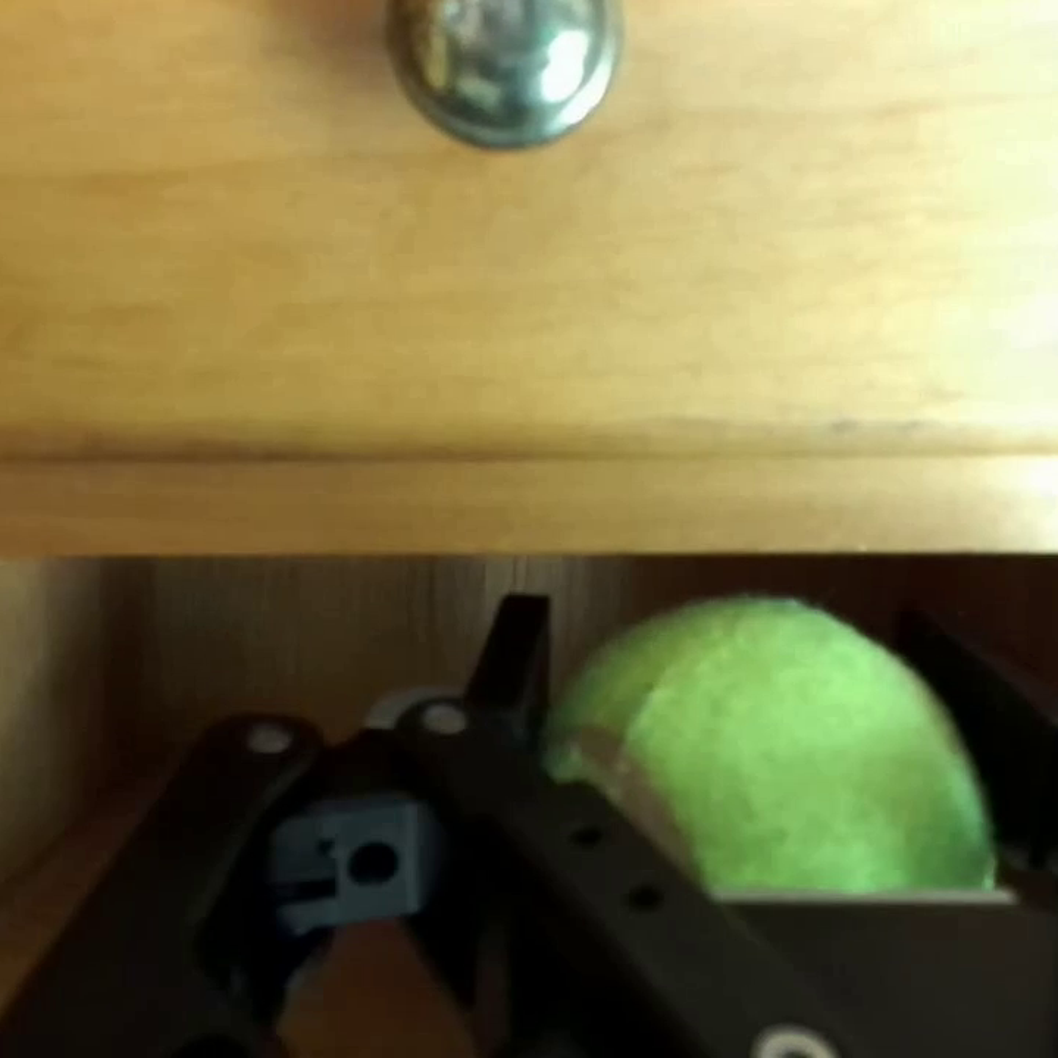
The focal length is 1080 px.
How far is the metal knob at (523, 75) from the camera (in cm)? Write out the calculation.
Actual size ≈ 2.0 cm
Edge pixels: (397, 75), (613, 75)
Size in pixels = 613 − 397 = 216 px
Depth = focal length × actual size / size in pixels = 1080 × 2.0 / 216 = 10.0 cm
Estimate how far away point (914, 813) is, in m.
0.130
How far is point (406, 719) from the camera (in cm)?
12.1
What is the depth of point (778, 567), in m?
0.282
